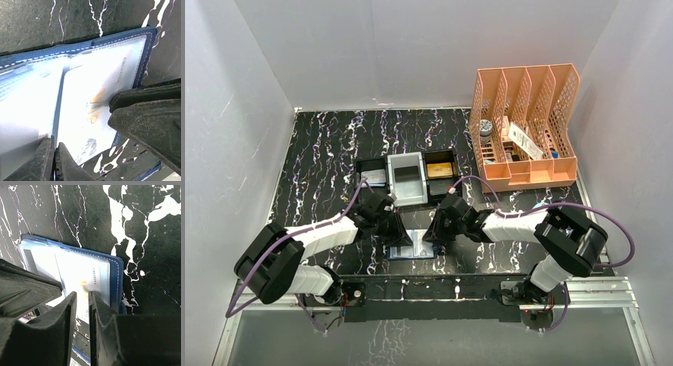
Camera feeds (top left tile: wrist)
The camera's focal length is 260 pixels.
Figure out the depth difference between the spot at pixel (x=178, y=142) and the closer spot at pixel (x=41, y=35)
Reply in plain English.
Looks like 1.5 in.

Find the depth of the spot at pixel (x=138, y=80). Reply in plain English.
Estimated at 7.5 in.

I'd like the distance from the camera to the spot at pixel (x=116, y=2). Reply in plain English.
It's 5.4 in away.

